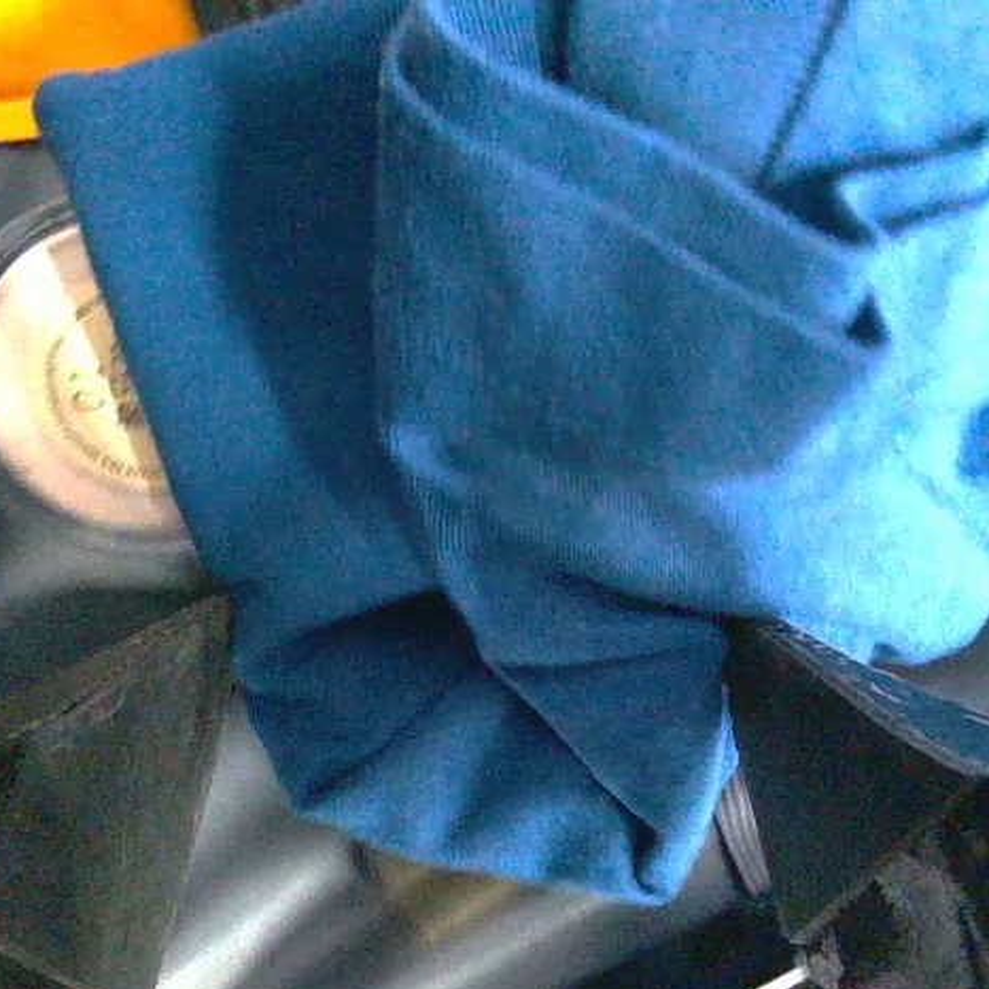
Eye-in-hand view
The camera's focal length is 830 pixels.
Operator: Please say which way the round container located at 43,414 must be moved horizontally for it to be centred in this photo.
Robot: right
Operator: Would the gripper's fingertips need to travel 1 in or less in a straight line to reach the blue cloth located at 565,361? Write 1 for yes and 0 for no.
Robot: 0
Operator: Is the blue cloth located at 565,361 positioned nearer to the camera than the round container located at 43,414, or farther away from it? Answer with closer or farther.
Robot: closer
